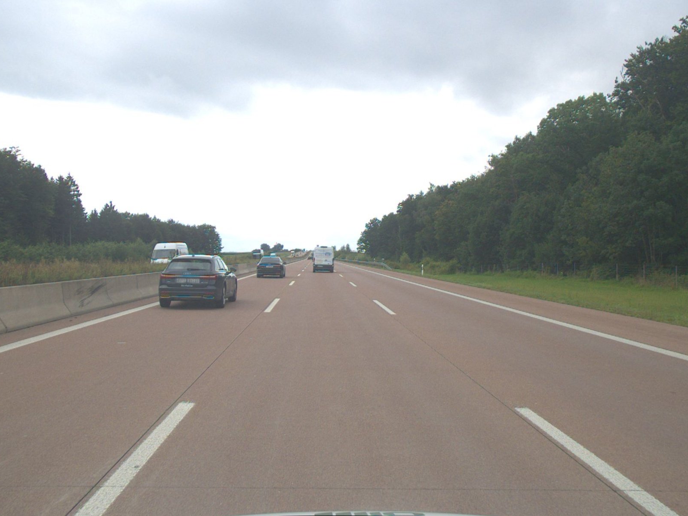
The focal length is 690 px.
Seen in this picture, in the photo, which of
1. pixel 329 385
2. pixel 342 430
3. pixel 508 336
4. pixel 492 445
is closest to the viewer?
pixel 492 445

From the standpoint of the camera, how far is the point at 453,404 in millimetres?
7397

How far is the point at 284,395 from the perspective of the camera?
7.80 metres

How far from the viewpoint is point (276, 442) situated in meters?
5.87

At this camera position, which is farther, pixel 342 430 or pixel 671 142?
pixel 671 142

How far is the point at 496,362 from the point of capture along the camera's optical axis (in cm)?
1042

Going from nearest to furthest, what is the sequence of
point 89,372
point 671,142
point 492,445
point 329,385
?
point 492,445 → point 329,385 → point 89,372 → point 671,142

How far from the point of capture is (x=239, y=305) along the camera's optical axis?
837 inches

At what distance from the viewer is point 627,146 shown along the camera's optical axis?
64252 millimetres

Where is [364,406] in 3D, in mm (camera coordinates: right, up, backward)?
(218, -1477, -7232)

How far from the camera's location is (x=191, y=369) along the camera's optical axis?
933 cm

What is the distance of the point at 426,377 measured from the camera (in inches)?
358

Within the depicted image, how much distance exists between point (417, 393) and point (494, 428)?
1.66 meters

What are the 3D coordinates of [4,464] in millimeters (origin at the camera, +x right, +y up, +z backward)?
(-2474, -1438, -5039)

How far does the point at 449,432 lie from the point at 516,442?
0.60 metres

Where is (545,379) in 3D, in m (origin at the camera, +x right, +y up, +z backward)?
(2.61, -1.50, -9.06)

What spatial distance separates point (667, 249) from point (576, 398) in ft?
236

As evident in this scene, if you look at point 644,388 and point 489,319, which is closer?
point 644,388

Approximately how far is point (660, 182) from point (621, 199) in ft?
24.7

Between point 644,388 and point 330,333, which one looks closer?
point 644,388

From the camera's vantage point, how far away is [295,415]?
22.3 feet

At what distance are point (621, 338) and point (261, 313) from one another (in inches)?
357

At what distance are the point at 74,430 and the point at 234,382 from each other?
271 centimetres
